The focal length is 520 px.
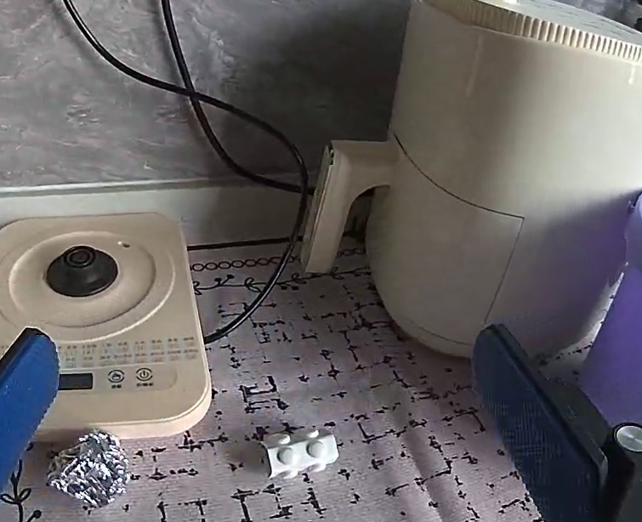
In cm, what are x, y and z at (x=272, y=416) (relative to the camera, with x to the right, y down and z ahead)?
(-3.0, 10.4, 33.8)

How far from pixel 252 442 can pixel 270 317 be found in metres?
0.119

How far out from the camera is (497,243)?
1.074ft

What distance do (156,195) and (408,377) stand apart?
0.875 feet

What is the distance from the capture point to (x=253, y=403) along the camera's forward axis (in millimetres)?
344

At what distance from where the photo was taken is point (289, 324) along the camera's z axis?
1.350 feet

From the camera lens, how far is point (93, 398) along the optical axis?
11.41 inches

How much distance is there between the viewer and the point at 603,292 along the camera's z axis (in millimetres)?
370

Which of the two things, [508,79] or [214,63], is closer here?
[508,79]

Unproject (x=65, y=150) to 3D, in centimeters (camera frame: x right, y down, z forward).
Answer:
(-22.1, -9.2, 40.9)

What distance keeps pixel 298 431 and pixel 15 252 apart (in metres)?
0.267

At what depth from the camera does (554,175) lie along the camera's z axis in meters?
0.297

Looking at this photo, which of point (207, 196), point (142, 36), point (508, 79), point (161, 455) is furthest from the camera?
point (207, 196)

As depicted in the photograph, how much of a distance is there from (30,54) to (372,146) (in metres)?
0.284

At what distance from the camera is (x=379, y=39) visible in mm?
444

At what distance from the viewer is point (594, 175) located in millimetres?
297

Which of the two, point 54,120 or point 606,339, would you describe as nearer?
point 606,339

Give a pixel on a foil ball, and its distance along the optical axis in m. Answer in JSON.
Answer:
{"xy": [88, 478], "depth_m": 0.244}
